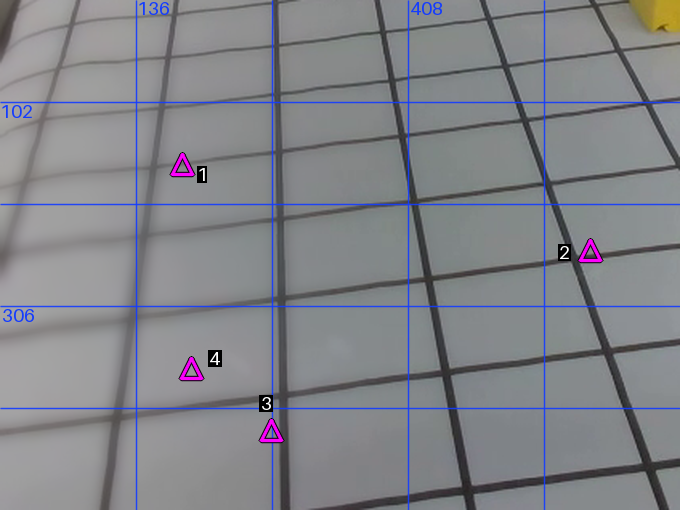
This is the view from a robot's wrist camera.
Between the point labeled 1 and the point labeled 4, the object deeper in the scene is the point labeled 1.
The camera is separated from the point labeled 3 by two hundred ninety-four millimetres.
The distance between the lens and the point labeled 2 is three hundred thirty-six millimetres.
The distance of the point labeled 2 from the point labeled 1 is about one hundred sixty-eight millimetres.
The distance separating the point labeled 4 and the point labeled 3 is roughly thirty-nine millimetres.
